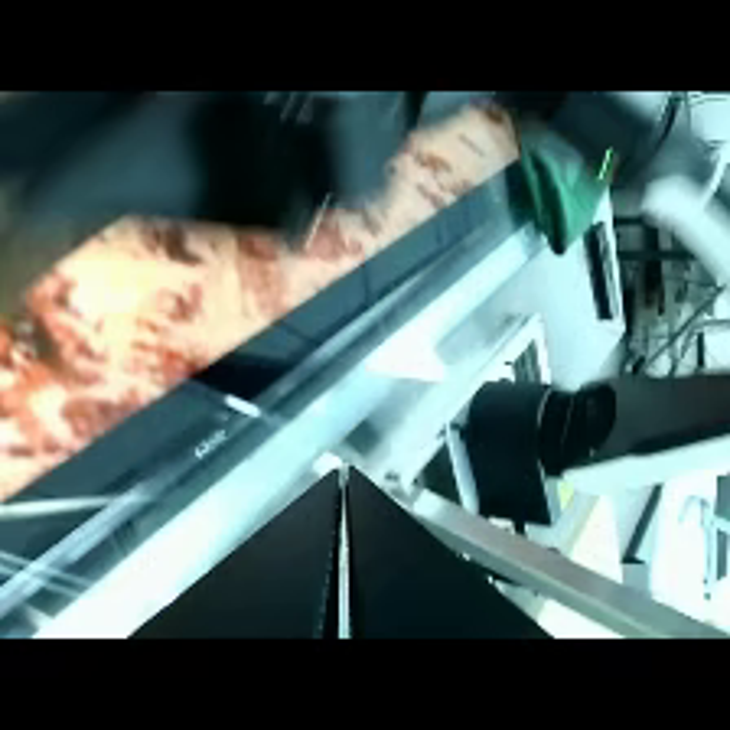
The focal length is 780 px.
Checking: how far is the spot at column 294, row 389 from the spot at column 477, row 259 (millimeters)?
Roughly 313 mm.
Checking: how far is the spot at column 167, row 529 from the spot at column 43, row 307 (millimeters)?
Roughly 155 mm.
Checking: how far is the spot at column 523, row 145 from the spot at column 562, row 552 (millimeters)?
Roughly 482 mm.
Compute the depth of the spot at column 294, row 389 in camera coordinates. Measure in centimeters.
That's 57.9 cm.
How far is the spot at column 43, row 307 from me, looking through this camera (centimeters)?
About 40.4 cm from the camera.
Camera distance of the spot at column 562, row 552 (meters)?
Its depth is about 0.949 m.
